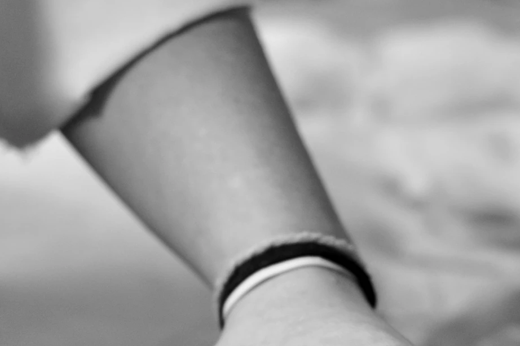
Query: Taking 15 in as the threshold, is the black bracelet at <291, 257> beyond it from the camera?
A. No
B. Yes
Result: B. Yes
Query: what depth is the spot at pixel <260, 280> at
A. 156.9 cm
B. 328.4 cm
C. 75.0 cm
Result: C. 75.0 cm
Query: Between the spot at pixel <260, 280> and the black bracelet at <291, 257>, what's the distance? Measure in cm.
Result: 1.5 cm
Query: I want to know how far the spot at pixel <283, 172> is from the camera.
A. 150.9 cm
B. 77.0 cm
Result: B. 77.0 cm
